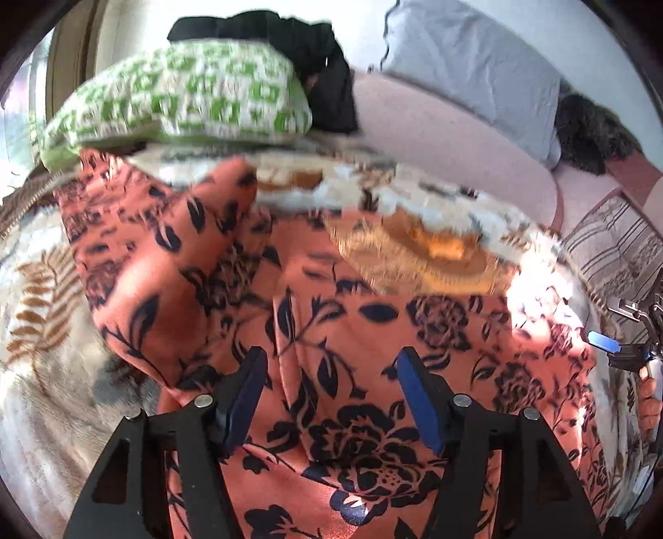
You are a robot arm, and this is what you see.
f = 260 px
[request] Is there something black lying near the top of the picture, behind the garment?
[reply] Yes, a black piece of fabric is bunched up there.
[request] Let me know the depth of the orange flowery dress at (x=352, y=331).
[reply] 174 millimeters
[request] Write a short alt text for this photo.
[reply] A robot gripper reaches toward a patterned garment spread out on a blanket, with pillows behind it.
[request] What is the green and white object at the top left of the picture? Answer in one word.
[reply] Pillow
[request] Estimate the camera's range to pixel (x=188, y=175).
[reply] 254 millimeters
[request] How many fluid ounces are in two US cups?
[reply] There are 16 US fluid ounces in two US cups.
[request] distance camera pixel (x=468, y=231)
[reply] 361 millimeters
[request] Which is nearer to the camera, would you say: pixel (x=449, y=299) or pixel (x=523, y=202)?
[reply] Pixel (x=449, y=299)
